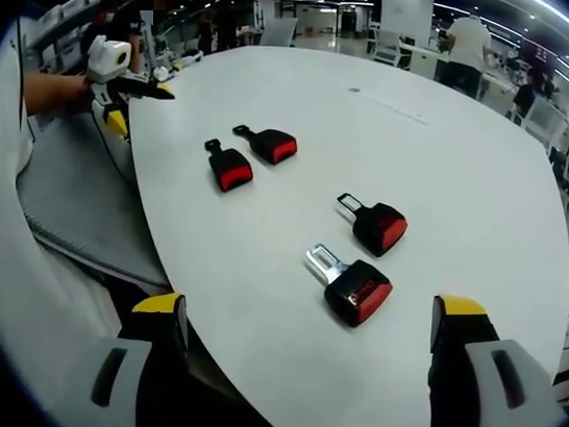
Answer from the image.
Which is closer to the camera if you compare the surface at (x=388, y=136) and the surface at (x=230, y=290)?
surface at (x=230, y=290)

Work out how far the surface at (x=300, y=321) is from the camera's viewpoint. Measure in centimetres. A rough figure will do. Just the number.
19

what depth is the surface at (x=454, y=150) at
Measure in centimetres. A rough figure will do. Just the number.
39

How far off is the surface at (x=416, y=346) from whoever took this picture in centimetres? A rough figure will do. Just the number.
15

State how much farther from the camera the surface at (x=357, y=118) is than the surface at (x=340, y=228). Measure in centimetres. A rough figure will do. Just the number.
20

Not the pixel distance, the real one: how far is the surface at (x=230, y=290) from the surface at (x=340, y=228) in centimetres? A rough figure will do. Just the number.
14

